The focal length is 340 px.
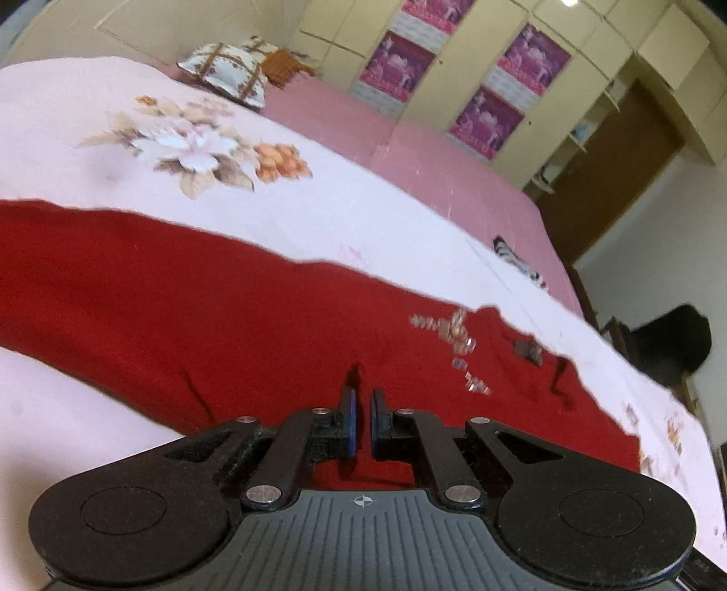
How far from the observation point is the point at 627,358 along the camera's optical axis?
1.635 metres

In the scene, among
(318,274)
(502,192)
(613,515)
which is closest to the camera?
(613,515)

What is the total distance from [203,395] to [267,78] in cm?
165.1

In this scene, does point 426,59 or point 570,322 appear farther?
point 426,59

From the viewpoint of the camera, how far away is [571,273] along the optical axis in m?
3.138

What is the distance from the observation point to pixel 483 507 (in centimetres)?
5.6

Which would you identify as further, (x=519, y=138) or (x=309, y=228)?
(x=519, y=138)

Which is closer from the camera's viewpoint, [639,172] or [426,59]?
[426,59]

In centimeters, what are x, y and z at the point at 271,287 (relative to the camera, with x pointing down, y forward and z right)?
(-1.8, 21.7, -6.1)

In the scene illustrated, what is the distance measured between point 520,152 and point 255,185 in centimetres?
247.8

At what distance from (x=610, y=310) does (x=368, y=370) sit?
3.233 metres

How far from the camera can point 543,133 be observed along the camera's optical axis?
1.971 m

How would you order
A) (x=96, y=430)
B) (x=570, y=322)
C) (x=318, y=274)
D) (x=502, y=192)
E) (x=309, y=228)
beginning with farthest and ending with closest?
1. (x=502, y=192)
2. (x=570, y=322)
3. (x=309, y=228)
4. (x=318, y=274)
5. (x=96, y=430)

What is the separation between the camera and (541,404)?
27.7cm

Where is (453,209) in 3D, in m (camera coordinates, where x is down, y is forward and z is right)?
(-0.351, 1.067, 0.296)

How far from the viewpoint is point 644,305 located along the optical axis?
2.142 meters

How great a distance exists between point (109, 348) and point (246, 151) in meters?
0.260

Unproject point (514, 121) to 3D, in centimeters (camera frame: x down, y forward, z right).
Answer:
(-138.9, 197.5, 107.0)

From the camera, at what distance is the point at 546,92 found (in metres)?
1.749

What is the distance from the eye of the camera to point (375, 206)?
0.362m

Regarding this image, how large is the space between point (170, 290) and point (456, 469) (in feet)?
0.590

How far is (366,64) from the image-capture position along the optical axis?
1.911 metres

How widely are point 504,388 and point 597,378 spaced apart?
23.9cm
